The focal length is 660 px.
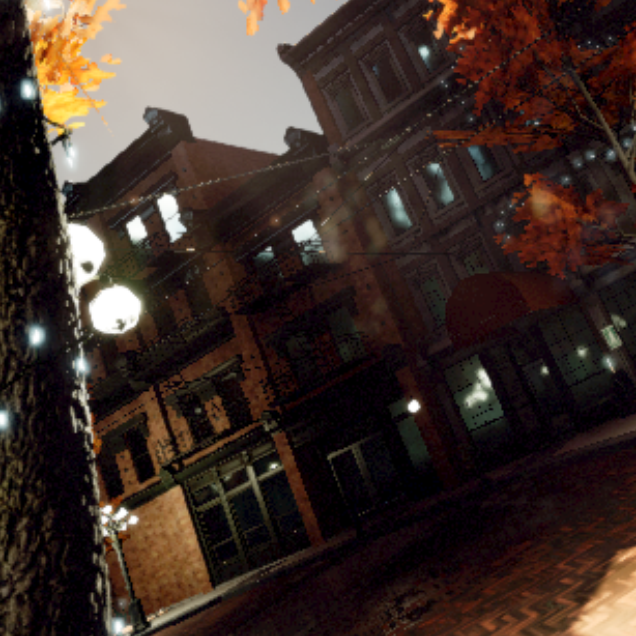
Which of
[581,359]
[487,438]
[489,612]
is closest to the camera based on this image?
[489,612]

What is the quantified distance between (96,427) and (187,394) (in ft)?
20.4

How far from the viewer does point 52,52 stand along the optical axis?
493 cm

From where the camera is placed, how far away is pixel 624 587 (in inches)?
221

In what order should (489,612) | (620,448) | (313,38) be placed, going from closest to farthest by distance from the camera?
(489,612) → (620,448) → (313,38)

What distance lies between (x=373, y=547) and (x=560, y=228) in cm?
852

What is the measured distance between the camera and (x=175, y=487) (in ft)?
81.7

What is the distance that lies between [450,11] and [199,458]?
57.1 ft

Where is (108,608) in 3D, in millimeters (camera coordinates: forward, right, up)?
(1995, -508, -730)

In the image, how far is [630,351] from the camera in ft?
51.6

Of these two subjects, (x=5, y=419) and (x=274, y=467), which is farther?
(x=274, y=467)

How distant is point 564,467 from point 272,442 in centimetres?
1096

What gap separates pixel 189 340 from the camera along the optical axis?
24072 millimetres

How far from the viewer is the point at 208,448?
24.3m

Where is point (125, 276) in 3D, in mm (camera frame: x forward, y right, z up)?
(24258, -6237, 1601)

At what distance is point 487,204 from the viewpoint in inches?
696

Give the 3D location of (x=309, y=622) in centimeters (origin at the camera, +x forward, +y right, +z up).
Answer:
(1121, 3, -458)

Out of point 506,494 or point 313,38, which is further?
point 313,38

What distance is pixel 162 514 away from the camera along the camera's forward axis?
84.2 feet

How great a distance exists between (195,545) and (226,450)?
358 centimetres

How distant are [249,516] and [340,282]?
8.30m

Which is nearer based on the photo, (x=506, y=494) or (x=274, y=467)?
(x=506, y=494)

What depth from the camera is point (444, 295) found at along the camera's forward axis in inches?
743
